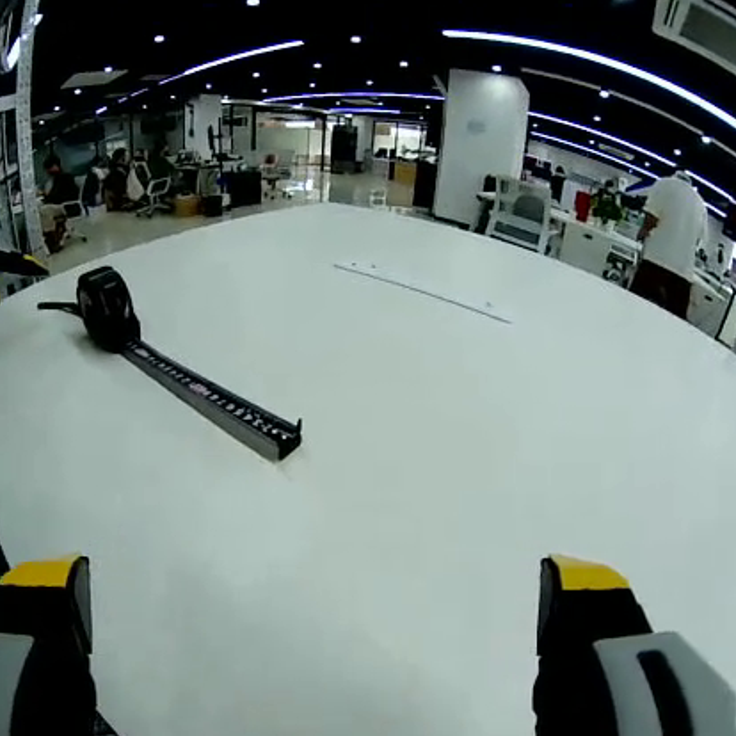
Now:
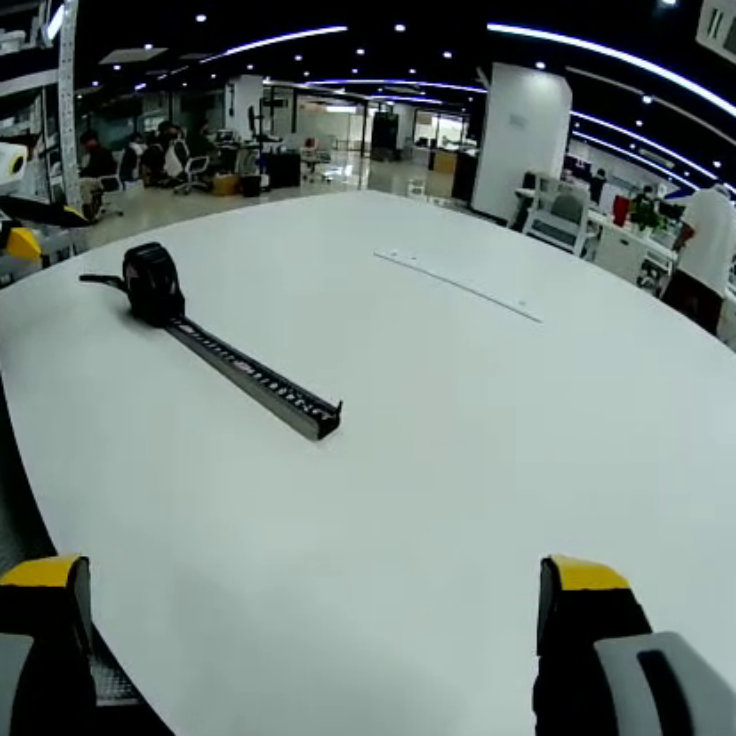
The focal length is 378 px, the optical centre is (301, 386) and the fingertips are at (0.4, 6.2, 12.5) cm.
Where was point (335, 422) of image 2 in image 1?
[295, 441]
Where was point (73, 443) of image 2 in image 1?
[30, 474]
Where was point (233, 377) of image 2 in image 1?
[190, 400]
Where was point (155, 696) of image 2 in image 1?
[134, 726]
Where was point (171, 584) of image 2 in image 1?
[144, 602]
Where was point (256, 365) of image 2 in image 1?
[213, 386]
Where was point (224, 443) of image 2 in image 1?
[182, 469]
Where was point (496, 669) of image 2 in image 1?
[496, 666]
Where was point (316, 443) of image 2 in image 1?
[277, 463]
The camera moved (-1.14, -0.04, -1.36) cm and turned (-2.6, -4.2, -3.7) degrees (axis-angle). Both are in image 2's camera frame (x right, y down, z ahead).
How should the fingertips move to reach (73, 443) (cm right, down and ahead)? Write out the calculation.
In image 1: (30, 474)
Lens distortion: too large to triangulate
Depth by eye ≈ 27.2 cm
Right of the camera ≈ -19.0 cm
Down from the camera ≈ 4.8 cm
From the fingertips = (right, down, depth) - fingertips = (-19.0, 4.8, 27.2) - (0.4, 6.2, 12.5) = (-19.4, -1.4, 14.7) cm
Between the fingers? no
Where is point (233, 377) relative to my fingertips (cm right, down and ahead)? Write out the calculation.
In image 1: (190, 400)
Lens distortion: too large to triangulate
Depth by eye ≈ 33.7 cm
Right of the camera = (x - centre x) × depth / focal length = (233 - 301) × 33.7 / 378 = -6.1 cm
Down from the camera = (y - centre y) × depth / focal length = (377 - 386) × 33.7 / 378 = -0.8 cm
From the fingertips = (right, down, depth) - fingertips = (-6.1, -0.8, 33.7) - (0.4, 6.2, 12.5) = (-6.5, -7.0, 21.2) cm
Between the fingers? no
